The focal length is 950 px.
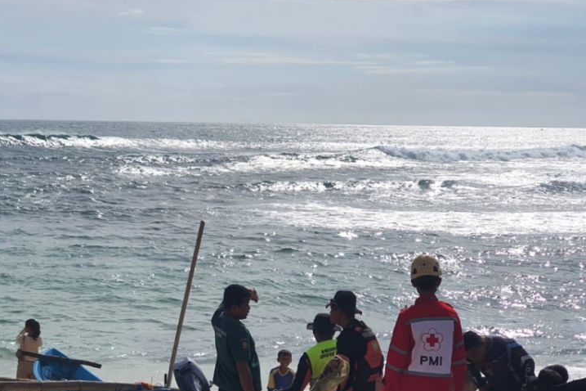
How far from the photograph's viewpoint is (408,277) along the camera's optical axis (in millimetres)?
24034

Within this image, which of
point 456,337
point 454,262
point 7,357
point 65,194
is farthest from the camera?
point 65,194

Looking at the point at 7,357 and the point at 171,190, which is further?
the point at 171,190

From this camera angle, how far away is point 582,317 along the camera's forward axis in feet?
65.1

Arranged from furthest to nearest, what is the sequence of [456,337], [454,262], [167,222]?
[167,222] > [454,262] > [456,337]

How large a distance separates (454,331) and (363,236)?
25.6m

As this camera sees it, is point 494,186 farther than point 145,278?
Yes

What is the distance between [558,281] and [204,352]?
38.1ft

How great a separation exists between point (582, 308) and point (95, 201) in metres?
25.1

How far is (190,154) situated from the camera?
77.6 meters

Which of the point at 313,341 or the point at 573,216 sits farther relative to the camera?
the point at 573,216

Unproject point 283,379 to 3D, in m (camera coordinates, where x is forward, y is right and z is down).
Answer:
(9.85, -0.10, 1.92)

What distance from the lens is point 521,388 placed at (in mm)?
6488

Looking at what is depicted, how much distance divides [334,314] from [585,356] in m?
10.8

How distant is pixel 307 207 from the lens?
42.1 metres

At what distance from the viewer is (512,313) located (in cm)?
2024

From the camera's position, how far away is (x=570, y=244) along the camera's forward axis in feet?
102

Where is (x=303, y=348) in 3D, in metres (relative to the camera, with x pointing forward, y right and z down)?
(16.64, 0.18, 2.67)

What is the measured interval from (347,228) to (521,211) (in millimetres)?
11069

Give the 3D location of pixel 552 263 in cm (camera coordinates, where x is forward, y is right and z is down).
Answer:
(2713, 729, 192)

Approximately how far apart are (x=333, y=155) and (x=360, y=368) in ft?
232

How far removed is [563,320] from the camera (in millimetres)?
19568

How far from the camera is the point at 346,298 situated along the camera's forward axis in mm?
6754
